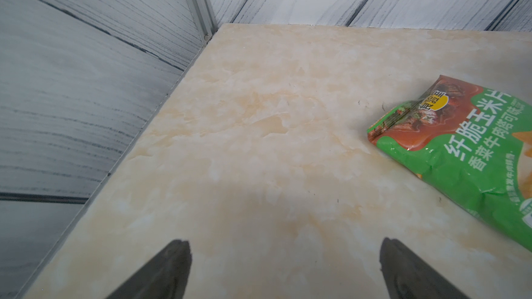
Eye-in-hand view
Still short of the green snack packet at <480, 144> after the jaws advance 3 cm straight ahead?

Yes.

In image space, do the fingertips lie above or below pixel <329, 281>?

Above.

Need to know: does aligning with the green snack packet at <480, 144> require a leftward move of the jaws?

No.

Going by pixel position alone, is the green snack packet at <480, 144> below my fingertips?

No.

